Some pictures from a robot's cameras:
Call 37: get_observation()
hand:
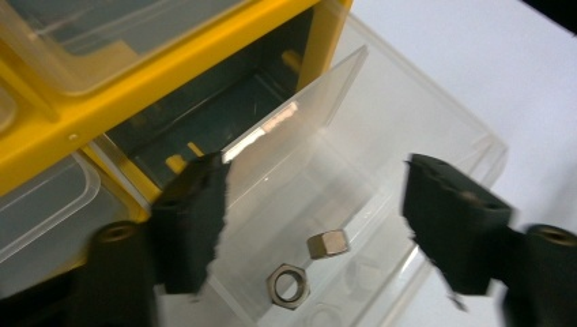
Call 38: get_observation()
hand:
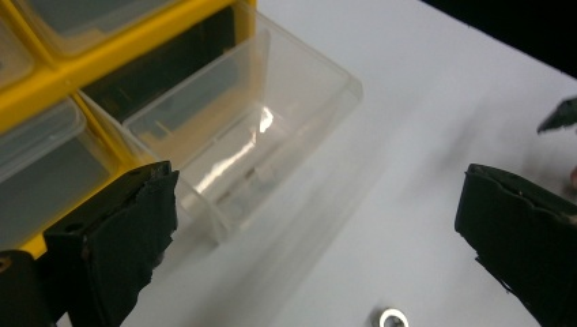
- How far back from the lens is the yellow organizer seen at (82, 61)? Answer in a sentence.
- The camera sees the yellow organizer seen at (82, 61) at a depth of 0.140 meters.
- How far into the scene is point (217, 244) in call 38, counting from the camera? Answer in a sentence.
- The camera is separated from point (217, 244) in call 38 by 0.221 meters.
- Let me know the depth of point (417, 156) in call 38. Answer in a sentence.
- The z-distance from the camera to point (417, 156) in call 38 is 0.283 meters.
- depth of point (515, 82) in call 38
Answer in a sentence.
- Point (515, 82) in call 38 lies at roughly 0.353 meters from the camera.
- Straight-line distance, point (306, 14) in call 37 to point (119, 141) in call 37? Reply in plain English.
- Straight-line distance, point (306, 14) in call 37 to point (119, 141) in call 37: 0.131 meters.
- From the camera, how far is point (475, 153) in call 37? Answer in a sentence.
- Measured from the camera, point (475, 153) in call 37 is 0.121 meters away.
